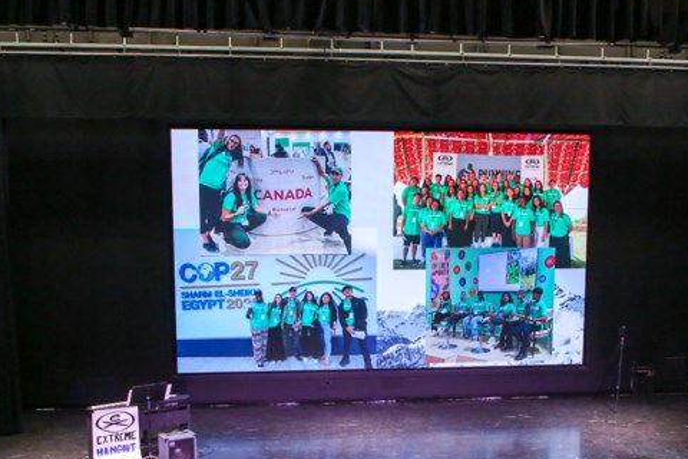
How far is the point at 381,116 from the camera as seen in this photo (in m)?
10.5

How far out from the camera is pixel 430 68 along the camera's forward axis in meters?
10.8

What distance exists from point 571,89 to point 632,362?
3508 mm

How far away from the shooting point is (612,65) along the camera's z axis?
10.8 meters

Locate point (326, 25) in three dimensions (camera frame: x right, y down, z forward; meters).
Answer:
(-0.10, -1.26, 6.48)

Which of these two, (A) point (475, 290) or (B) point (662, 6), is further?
(A) point (475, 290)

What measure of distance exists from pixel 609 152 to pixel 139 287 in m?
5.64

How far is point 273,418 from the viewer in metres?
11.1

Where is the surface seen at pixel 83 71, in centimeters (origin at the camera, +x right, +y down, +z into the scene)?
(-251, -152, 1031)

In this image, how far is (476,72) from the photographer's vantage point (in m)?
10.7

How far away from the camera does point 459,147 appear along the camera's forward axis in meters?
11.6

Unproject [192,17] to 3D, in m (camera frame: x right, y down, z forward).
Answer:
(-0.91, -1.27, 6.42)

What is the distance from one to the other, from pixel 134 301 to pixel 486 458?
14.6ft

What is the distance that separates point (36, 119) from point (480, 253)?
5096 mm

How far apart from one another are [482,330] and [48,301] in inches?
192

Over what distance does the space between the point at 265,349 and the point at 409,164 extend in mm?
2636

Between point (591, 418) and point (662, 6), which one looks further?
point (591, 418)

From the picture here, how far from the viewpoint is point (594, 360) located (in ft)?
39.5

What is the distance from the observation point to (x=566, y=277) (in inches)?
468

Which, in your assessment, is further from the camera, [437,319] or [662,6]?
[437,319]

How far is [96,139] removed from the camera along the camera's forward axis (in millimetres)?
11537
